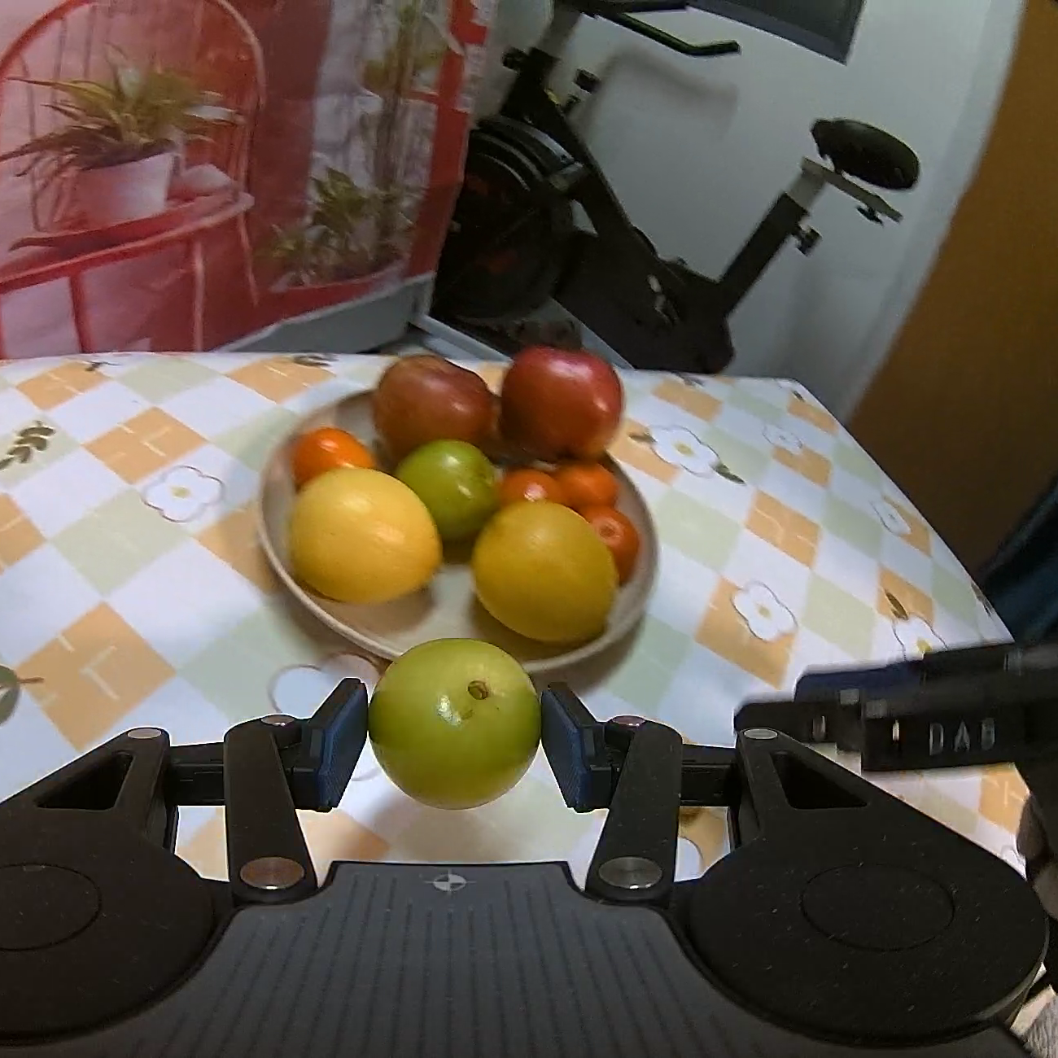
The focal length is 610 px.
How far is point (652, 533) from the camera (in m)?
0.294
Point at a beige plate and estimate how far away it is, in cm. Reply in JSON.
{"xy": [443, 611], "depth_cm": 26.8}
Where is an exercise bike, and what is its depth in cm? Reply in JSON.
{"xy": [514, 251], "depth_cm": 119.3}
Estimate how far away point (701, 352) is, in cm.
109.4
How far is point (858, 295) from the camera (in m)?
1.032
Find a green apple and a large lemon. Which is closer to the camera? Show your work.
Green apple: pixel (452, 710), depth ≈ 13.9 cm
Large lemon: pixel (365, 541), depth ≈ 23.2 cm
Comparison: 13.9 < 23.2
Closer: green apple
